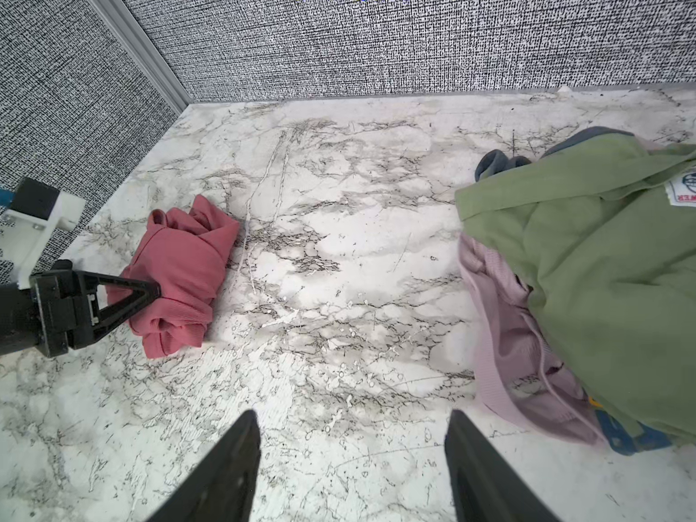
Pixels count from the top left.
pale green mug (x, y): Not in frame.
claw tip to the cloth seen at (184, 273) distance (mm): 338
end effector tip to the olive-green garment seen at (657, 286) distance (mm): 194
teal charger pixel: Teal charger not found.
